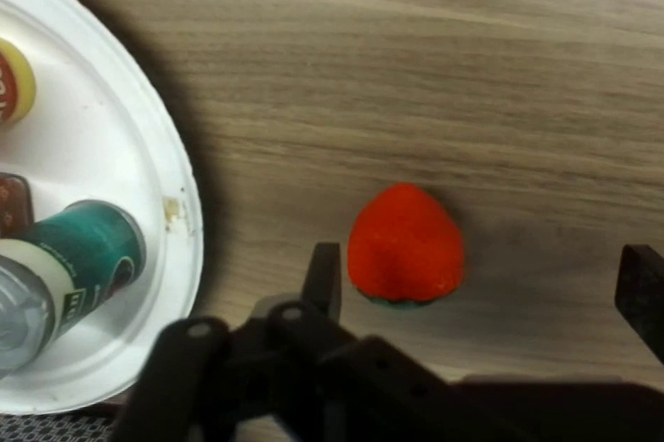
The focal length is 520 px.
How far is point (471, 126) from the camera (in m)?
0.211
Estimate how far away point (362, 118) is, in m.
0.215
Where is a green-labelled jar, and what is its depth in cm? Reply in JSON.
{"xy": [91, 249], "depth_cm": 21.2}
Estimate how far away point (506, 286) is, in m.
0.229
